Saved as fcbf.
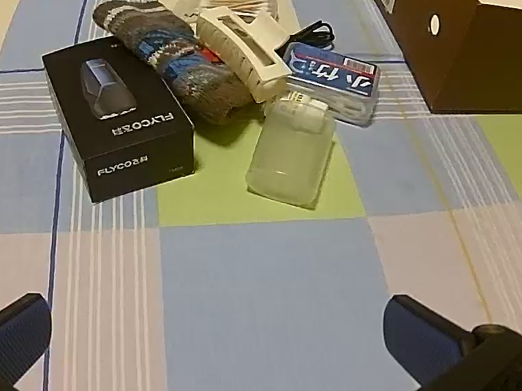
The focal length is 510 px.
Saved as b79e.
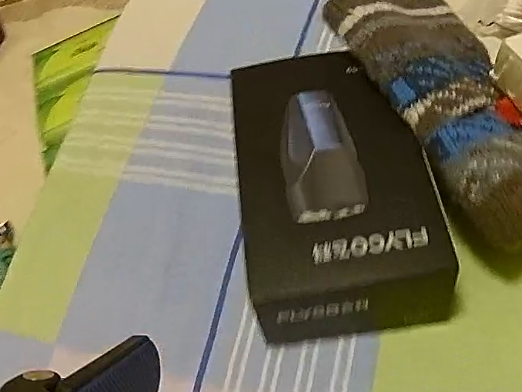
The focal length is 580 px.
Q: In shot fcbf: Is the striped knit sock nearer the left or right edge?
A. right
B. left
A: B.
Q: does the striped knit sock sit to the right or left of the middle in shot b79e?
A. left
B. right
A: B.
